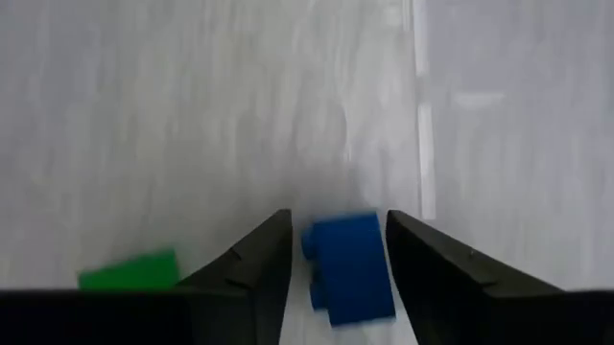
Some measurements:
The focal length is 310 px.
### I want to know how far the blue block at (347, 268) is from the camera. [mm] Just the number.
96

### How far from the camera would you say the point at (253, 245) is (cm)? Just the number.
7.5

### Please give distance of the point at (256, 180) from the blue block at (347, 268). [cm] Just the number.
5.3

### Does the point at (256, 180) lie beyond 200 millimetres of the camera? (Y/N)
N

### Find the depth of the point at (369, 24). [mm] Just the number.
131

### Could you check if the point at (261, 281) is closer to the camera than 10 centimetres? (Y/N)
Y

